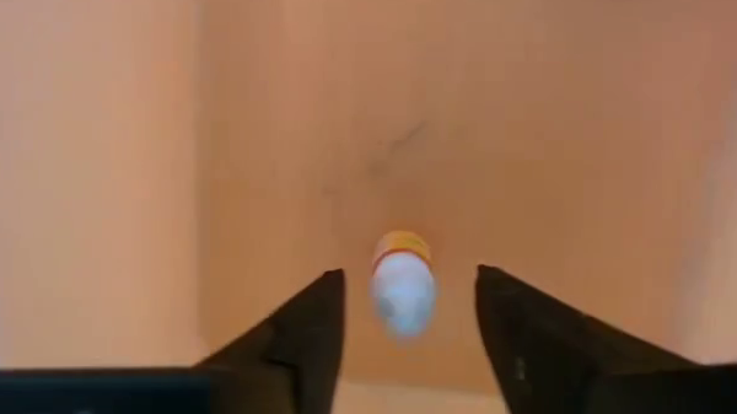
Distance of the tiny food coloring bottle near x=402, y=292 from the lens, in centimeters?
9.8 centimeters
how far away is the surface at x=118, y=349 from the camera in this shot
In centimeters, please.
14.8 centimeters
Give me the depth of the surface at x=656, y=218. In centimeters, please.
12.6 centimeters
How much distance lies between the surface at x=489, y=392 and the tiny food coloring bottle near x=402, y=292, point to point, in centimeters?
7.4 centimeters
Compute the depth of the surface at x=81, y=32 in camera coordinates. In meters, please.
0.124 meters
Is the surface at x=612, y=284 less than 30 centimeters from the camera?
yes
